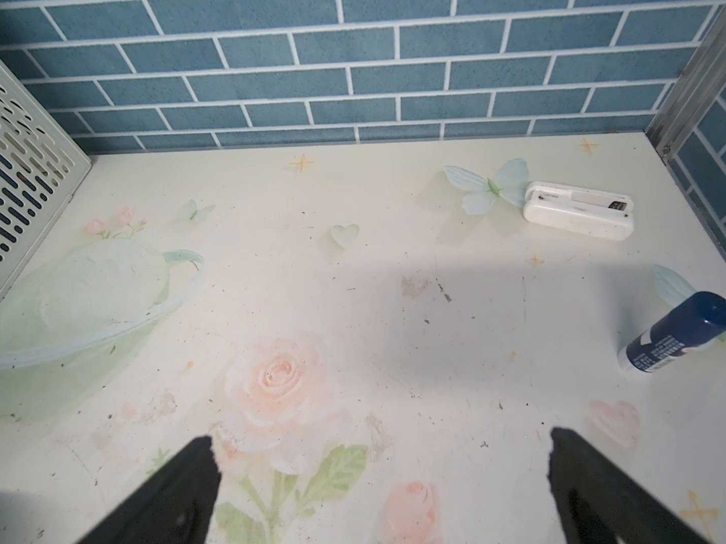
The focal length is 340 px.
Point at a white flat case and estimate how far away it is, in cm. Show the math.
Location: (577, 210)
Opposite edges: (575, 232), (583, 187)
Span in the image = √((583 − 575)² + (232 − 187)²) = 46 px
Physical span ≈ 4.7 cm
Distance = focal length × physical span / span in the image = 340 × 4.7 / 46 = 34.7 cm
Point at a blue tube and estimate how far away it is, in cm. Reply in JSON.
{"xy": [676, 335], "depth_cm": 23.9}
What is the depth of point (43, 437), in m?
0.297
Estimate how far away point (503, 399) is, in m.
0.290
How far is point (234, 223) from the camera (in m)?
0.422
